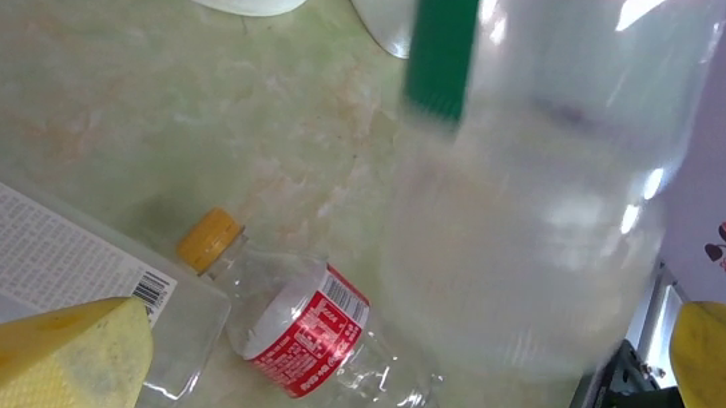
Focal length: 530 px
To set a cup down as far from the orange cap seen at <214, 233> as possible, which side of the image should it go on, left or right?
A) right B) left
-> A) right
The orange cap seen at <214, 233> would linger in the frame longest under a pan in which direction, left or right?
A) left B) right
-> A) left
